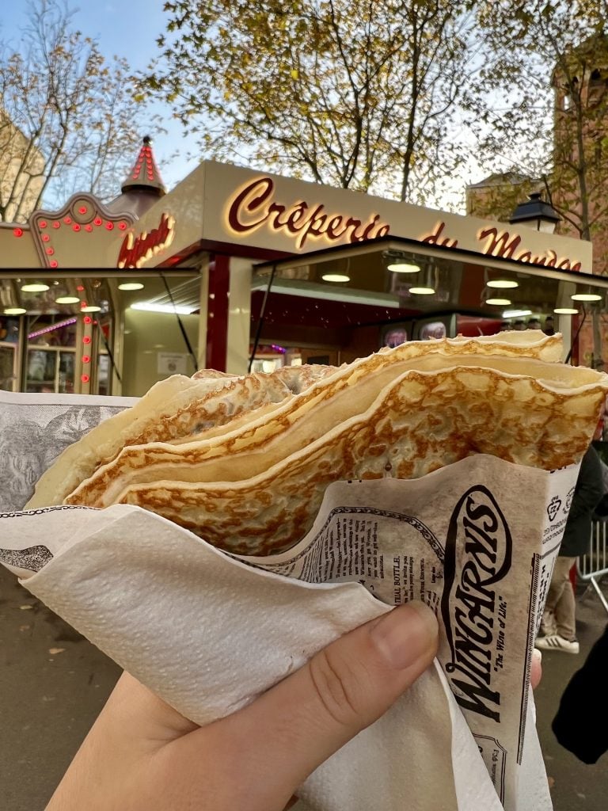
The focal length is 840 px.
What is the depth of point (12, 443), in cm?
31.7
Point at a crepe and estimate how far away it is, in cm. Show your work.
Position in the image: (290, 425)
Opposite edges: (70, 494), (594, 376)
Size in the image = √((594 − 70)² + (494 − 376)²) = 537 px
Physical size ≈ 16.0 cm
Distance = focal length × physical size / size in the image = 840 × 16.0 / 537 = 25.0 cm
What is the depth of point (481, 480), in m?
0.270
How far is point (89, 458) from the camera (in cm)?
29.7
